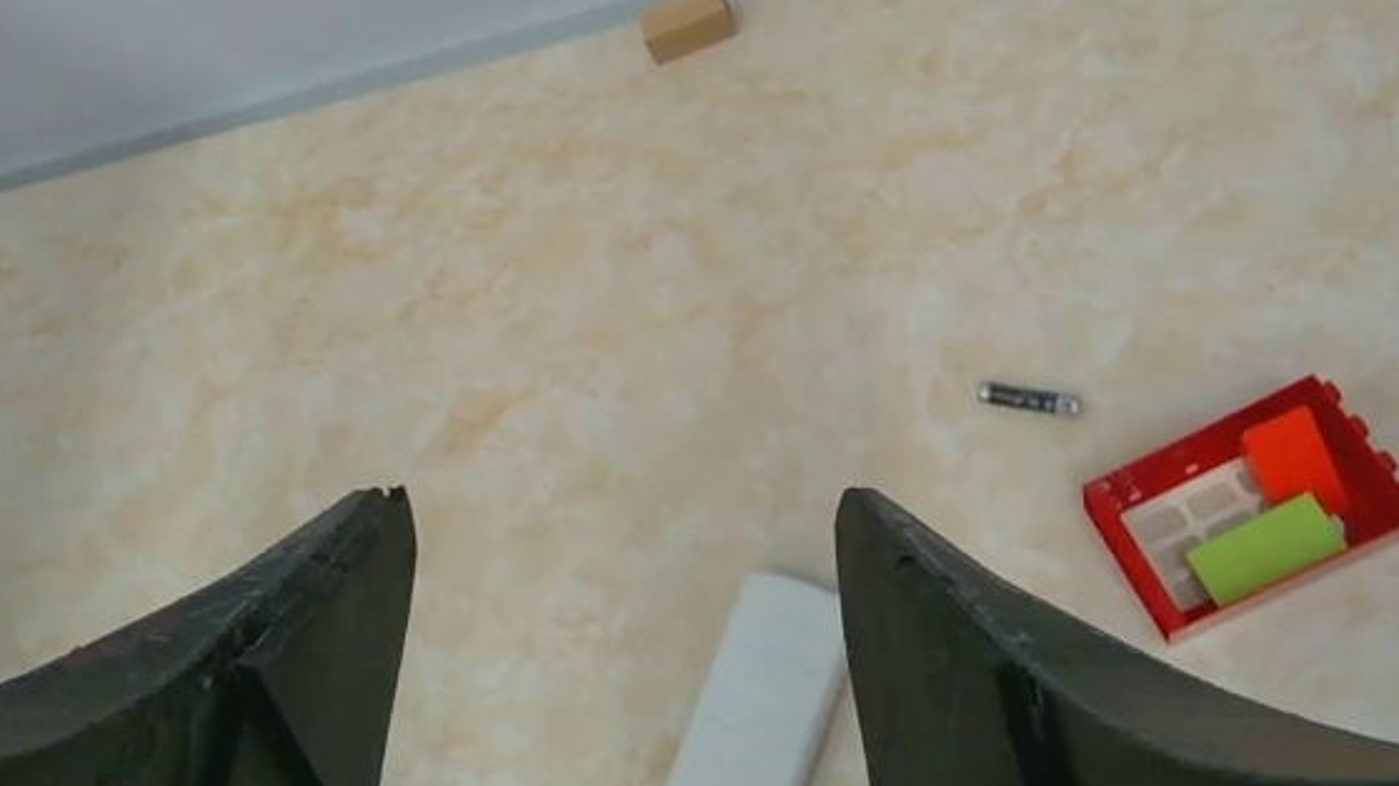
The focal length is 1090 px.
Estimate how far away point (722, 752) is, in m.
0.455
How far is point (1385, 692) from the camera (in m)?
0.392
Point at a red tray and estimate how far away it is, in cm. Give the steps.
Position in the image: (1129, 561)
Edge pixels: (1122, 567), (1372, 444)
Size in pixels = √((1372 − 1122)² + (567 − 444)²) = 279 px
True size ≈ 9.9 cm
Depth = focal length × true size ÷ size in pixels = 1090 × 9.9 ÷ 279 = 38.7 cm
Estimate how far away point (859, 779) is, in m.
0.446
